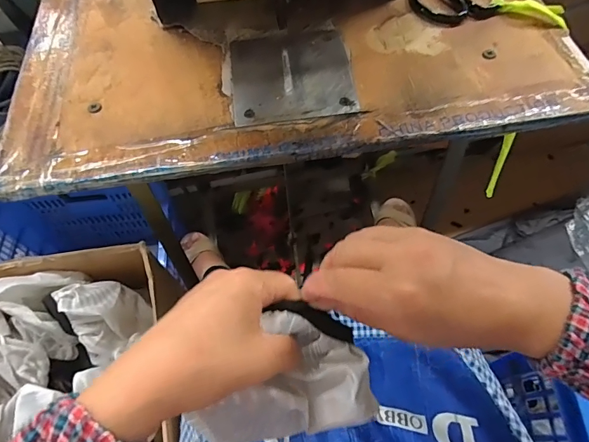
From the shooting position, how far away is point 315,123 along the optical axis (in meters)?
0.40

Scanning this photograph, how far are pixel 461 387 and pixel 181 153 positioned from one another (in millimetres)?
355

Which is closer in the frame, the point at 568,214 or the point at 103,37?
the point at 103,37

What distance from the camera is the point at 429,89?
0.42 m

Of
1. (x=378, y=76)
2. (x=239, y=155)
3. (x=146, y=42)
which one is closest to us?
(x=239, y=155)

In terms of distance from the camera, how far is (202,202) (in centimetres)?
100.9

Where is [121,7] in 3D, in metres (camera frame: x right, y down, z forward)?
(-0.219, -0.270, 0.507)

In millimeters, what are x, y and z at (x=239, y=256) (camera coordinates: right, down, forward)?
(-161, 104, 1186)

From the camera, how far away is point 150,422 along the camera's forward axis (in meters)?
0.21

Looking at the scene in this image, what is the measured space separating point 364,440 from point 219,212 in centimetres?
86.3

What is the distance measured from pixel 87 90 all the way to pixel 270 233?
2.514ft

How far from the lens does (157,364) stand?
0.22 metres

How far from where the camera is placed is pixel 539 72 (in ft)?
1.39

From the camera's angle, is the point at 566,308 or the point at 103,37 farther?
the point at 103,37

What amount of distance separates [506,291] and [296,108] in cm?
26.2

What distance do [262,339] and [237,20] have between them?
0.39 metres

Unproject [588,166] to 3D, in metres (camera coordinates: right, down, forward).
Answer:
(0.829, -0.156, 1.145)

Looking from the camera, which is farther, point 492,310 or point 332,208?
point 332,208

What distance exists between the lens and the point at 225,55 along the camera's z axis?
45.4cm

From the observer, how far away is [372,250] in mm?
243

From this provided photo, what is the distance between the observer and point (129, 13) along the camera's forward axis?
501 millimetres

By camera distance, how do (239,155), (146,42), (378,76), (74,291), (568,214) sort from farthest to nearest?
(568,214), (74,291), (146,42), (378,76), (239,155)

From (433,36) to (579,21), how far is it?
100.3 centimetres
